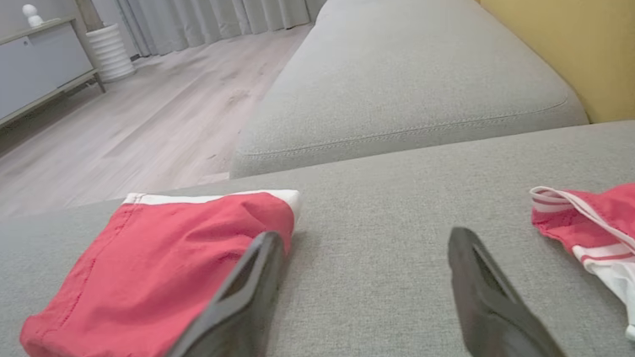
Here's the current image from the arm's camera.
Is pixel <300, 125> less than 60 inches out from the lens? yes
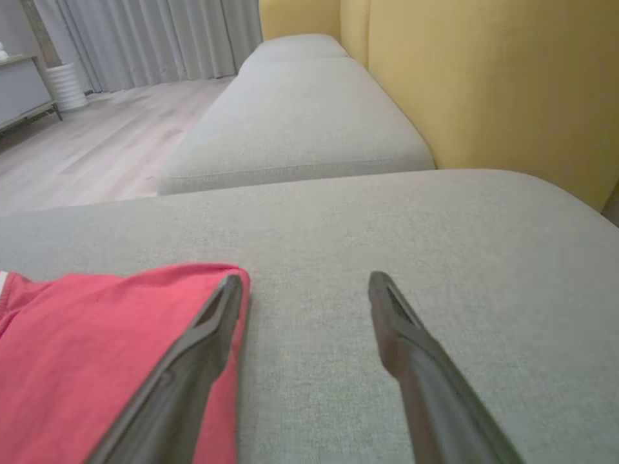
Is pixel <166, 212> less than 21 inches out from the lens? yes
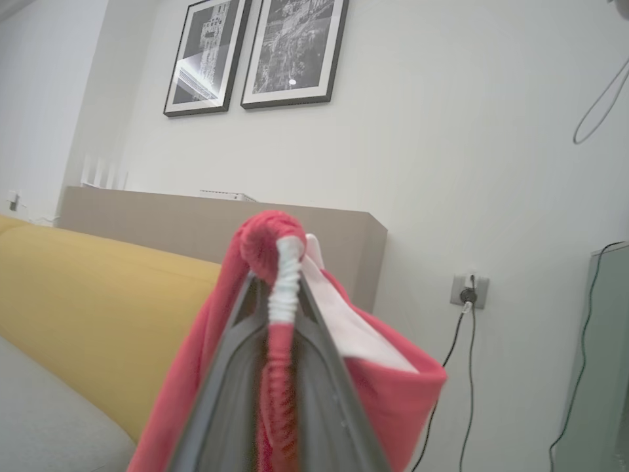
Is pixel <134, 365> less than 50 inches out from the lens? yes
